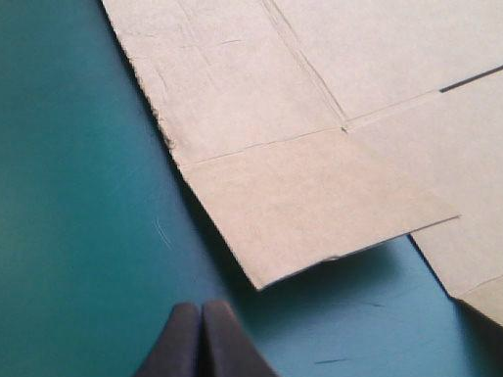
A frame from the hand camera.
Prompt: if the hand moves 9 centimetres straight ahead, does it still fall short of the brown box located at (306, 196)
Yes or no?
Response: Yes.

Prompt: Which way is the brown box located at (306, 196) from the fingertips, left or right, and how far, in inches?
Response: Right 2.1 inches.

